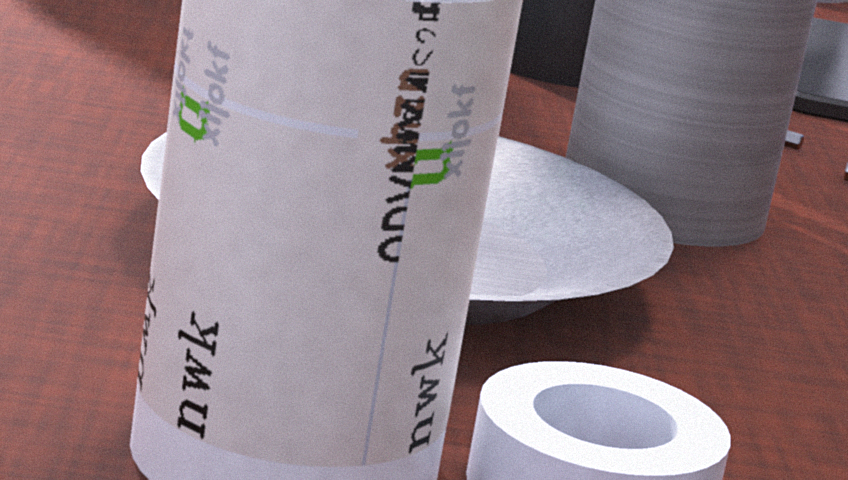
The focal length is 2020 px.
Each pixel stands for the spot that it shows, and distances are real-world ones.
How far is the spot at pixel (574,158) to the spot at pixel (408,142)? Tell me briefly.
The distance is about 25.0 centimetres.
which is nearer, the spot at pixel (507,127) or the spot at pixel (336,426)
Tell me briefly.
Pretty sure it's the spot at pixel (336,426).
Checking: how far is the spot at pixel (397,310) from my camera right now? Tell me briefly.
39.5 centimetres or so.
